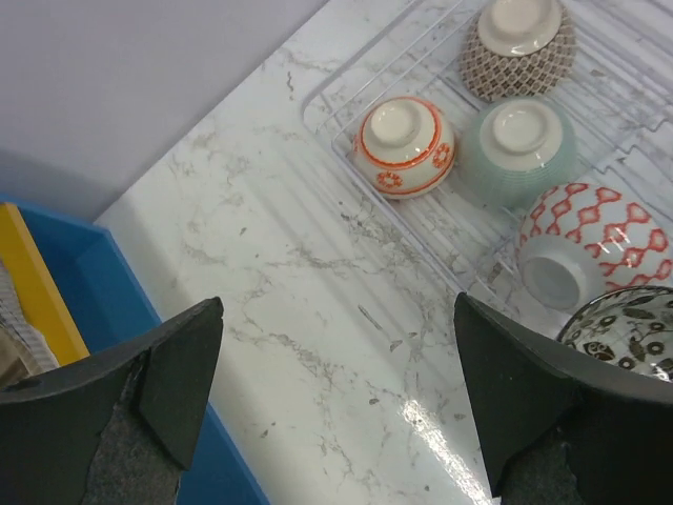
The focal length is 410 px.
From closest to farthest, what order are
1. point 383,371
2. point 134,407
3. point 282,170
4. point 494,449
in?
point 134,407 < point 494,449 < point 383,371 < point 282,170

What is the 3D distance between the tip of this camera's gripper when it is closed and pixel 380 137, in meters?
0.285

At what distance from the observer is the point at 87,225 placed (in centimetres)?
53.0

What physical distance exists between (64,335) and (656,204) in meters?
0.572

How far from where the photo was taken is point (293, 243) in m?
0.485

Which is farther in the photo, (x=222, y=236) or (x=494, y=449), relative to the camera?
(x=222, y=236)

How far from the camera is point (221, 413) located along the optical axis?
0.464 m

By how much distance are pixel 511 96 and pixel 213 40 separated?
349mm

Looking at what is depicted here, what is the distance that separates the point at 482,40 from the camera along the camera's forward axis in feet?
1.338

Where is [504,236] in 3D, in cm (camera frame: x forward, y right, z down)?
(42.5, 16.7, -1.8)

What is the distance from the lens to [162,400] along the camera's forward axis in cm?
9.9

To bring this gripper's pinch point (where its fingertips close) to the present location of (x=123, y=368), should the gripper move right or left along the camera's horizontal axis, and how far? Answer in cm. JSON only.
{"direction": "left", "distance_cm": 4.3}

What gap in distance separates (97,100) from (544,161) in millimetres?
473

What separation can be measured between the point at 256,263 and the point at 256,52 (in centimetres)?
28.1

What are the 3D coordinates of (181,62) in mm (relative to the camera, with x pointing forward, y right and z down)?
(487, -192, -228)

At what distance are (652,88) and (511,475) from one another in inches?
18.72

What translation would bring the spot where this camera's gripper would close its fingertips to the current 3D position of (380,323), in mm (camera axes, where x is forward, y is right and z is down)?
(290, 42, 56)

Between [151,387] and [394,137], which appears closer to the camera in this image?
[151,387]

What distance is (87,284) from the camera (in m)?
0.536

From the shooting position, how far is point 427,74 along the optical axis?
485 millimetres

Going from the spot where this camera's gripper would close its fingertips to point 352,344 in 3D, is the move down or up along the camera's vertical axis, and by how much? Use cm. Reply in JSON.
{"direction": "down", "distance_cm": 7.9}

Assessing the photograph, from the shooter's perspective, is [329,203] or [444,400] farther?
[329,203]

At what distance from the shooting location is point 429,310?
0.429 metres

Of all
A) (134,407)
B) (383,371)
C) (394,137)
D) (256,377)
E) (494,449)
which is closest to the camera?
(134,407)

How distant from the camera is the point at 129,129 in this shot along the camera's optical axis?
1.671ft

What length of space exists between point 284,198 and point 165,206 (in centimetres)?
17.0

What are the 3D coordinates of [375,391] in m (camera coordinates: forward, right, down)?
(0.426, 0.035, 0.143)
